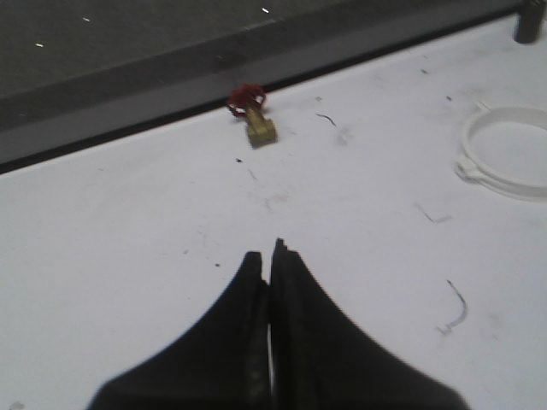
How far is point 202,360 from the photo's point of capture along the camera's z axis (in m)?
0.07

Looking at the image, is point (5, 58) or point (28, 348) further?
point (5, 58)

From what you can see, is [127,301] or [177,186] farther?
[177,186]

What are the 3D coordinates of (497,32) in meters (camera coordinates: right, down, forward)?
(0.316, -0.217, 0.599)

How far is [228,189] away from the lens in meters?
0.46

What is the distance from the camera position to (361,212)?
0.41 metres

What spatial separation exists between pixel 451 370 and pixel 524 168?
0.23 metres

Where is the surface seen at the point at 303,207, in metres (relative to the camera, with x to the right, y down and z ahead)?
(0.031, 0.022, 0.431)

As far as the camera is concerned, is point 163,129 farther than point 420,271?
Yes

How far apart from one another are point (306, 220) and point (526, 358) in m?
0.21

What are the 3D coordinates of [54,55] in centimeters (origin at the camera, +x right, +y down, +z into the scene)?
(-27.5, -16.3, 53.0)

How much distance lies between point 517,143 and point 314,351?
461 mm

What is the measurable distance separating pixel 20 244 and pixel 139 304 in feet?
0.55

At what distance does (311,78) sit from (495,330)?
39.3 centimetres

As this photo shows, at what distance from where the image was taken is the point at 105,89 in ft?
1.68

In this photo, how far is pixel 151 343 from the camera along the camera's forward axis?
13.78 inches

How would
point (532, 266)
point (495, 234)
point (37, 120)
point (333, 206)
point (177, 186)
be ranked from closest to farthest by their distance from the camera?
point (532, 266) < point (495, 234) < point (333, 206) < point (177, 186) < point (37, 120)

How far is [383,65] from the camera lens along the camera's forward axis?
1.911 ft

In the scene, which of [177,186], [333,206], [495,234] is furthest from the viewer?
[177,186]

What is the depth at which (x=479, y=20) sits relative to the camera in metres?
0.62

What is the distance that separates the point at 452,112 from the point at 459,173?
0.346 ft

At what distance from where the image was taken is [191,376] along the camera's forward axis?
6.3 centimetres

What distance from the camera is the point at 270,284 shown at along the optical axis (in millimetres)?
130
